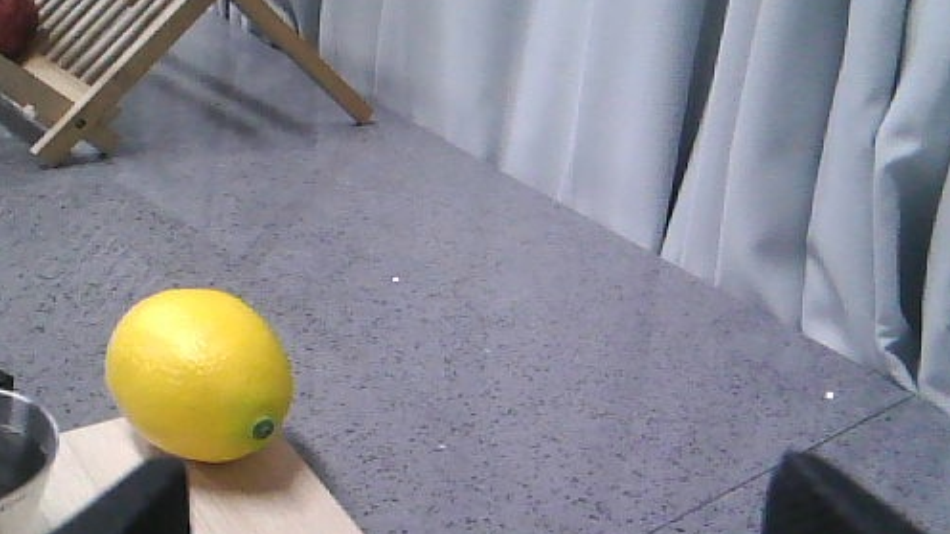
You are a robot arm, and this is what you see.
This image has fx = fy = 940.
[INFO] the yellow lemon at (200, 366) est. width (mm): 71
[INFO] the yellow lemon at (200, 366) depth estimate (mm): 356
